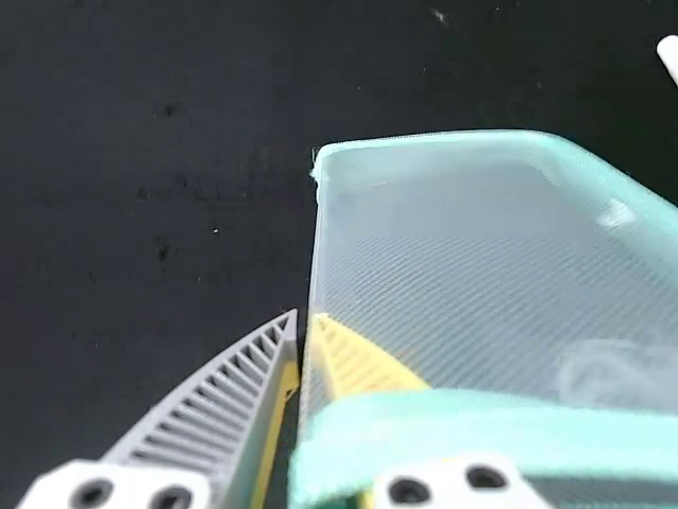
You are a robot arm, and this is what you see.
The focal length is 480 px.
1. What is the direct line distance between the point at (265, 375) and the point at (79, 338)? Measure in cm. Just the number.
19.2
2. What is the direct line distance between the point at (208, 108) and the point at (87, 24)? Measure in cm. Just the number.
8.8
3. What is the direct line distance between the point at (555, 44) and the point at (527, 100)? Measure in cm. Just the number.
3.2
